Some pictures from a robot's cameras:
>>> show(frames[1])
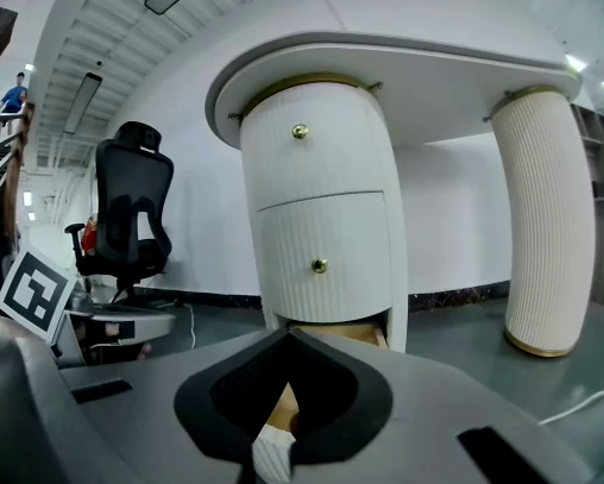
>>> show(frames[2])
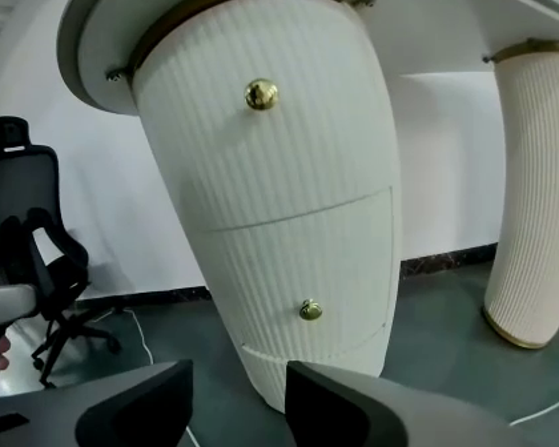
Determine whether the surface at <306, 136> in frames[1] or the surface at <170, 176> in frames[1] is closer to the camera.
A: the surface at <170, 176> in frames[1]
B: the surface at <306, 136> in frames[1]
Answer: B
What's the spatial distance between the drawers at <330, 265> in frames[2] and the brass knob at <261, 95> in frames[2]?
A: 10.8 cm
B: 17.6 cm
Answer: B
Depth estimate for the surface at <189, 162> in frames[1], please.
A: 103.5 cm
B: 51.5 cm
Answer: A
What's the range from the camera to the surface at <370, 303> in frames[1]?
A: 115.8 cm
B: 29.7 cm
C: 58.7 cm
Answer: B
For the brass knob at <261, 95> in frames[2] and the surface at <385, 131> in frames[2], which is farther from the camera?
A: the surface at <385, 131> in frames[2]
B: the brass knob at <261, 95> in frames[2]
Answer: A
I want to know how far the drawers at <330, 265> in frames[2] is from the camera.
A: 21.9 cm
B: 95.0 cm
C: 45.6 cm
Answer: A
